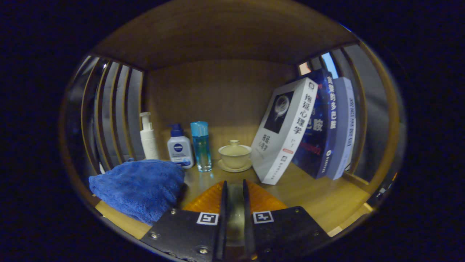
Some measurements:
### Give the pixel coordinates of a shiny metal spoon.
not in the image

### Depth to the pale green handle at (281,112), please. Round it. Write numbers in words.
pale green handle not visible

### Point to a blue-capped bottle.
(179,147)

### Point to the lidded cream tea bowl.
(235,156)

